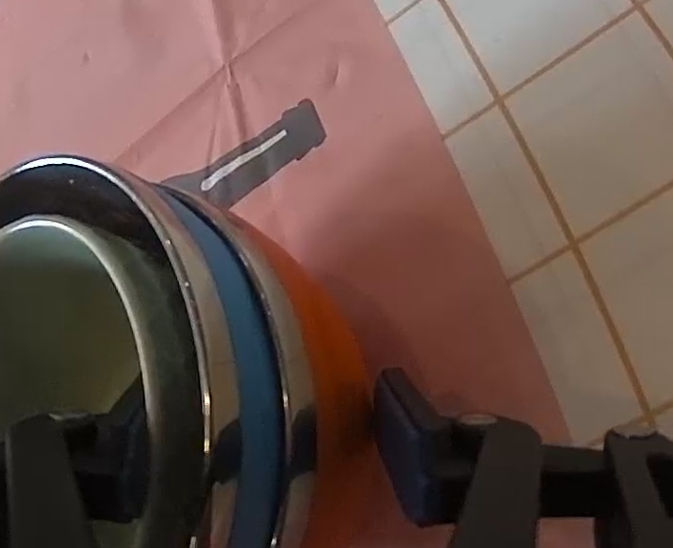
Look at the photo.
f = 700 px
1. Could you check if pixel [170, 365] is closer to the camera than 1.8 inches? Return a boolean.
False
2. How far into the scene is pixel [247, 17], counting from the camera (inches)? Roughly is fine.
Close to 10 inches.
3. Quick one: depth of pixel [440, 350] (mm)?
Depth: 192 millimetres.
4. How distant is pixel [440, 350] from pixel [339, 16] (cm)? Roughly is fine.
Straight line: 12 centimetres.
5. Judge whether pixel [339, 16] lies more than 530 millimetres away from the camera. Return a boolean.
False
